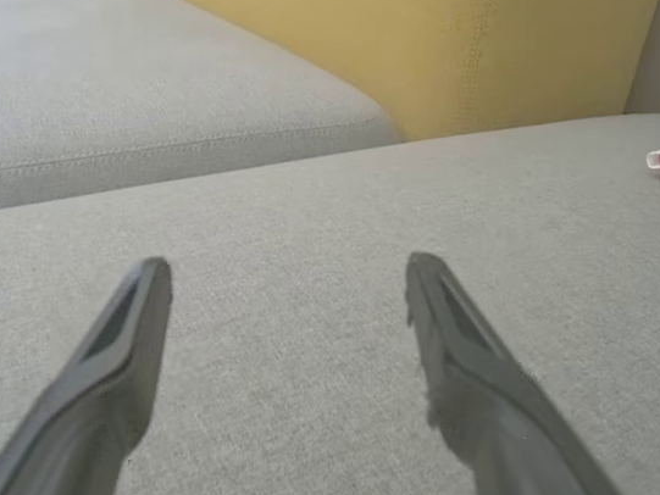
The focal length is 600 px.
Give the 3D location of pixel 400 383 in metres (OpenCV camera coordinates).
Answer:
(0.027, 0.053, 0.239)

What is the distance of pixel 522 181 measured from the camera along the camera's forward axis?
16.70 inches

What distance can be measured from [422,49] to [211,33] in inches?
14.27

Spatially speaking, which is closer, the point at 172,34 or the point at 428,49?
the point at 428,49

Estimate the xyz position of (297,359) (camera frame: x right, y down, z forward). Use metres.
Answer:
(-0.014, 0.046, 0.246)

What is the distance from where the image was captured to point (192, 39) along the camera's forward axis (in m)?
0.845

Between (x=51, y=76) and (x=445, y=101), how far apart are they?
18.14 inches

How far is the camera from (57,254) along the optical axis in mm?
309

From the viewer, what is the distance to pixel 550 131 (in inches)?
22.26

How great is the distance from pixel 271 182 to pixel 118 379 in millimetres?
337

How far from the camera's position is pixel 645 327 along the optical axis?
28.5 cm

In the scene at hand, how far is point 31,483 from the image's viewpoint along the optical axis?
6.2cm

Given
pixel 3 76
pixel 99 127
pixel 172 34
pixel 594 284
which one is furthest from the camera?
pixel 172 34

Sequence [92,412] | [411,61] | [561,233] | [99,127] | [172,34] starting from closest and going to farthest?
[92,412]
[561,233]
[99,127]
[411,61]
[172,34]

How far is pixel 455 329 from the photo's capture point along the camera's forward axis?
0.088 meters

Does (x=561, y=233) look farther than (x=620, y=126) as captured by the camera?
No

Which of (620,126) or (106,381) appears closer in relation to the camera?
(106,381)

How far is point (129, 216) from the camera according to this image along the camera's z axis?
13.85 inches

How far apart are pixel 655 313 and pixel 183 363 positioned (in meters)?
0.220

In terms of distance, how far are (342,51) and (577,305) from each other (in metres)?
0.661

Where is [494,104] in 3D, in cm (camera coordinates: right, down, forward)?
(19.5, -17.1, 71.7)

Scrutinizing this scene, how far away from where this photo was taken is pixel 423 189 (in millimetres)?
399

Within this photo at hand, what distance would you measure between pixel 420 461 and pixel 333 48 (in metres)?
0.770
